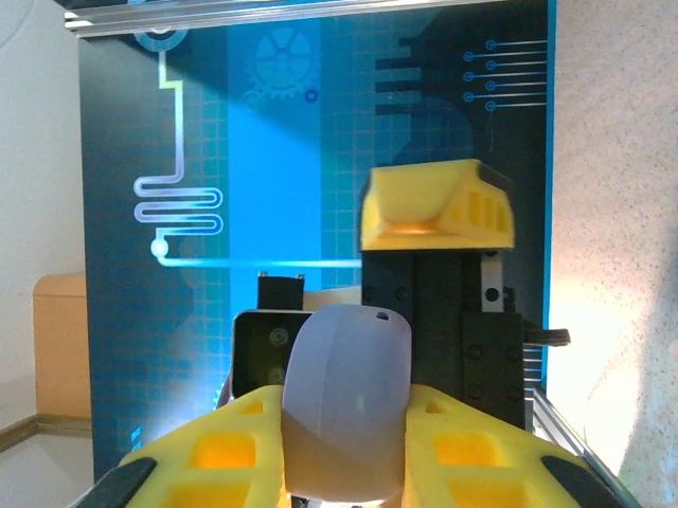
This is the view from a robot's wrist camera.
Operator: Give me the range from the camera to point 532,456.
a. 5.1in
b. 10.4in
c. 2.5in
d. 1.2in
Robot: c.
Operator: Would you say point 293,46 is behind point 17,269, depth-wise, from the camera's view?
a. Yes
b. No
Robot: b.
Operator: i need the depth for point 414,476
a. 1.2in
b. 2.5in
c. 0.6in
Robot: b.
